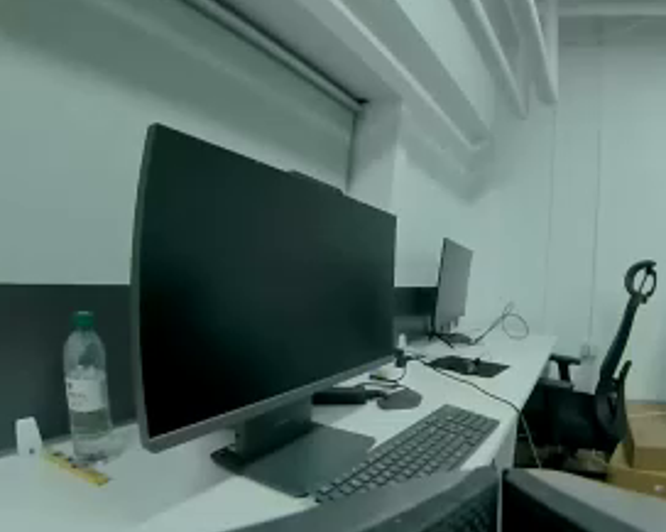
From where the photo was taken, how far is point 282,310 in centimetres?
55.4

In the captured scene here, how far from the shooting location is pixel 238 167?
0.485m

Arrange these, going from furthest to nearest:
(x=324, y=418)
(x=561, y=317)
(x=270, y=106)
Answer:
(x=561, y=317) > (x=270, y=106) > (x=324, y=418)

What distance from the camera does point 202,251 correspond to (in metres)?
0.445

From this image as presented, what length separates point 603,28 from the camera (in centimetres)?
188.4

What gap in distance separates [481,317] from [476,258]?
40.2 centimetres

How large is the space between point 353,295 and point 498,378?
648 millimetres

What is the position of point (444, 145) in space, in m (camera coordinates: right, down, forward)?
(0.574, -0.675, 1.952)

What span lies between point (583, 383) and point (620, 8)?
2.450 metres

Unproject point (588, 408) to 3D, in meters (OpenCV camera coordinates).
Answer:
(1.007, 0.609, 1.203)

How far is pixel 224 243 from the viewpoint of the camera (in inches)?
18.52

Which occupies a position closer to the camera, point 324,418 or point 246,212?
point 246,212

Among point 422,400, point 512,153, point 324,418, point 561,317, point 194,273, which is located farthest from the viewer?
point 512,153

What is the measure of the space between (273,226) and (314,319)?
0.164m

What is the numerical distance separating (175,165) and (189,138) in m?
0.036

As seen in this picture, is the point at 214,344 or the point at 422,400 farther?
the point at 422,400

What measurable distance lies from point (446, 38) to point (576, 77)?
116.5cm

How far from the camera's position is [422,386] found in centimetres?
98.4

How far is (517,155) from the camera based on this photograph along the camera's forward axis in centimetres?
220.7

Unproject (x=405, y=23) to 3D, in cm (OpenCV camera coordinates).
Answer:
(20.7, -94.4, 131.5)

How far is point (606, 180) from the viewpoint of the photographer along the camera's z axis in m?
1.831

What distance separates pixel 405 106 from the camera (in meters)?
1.543

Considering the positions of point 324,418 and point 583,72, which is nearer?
point 324,418
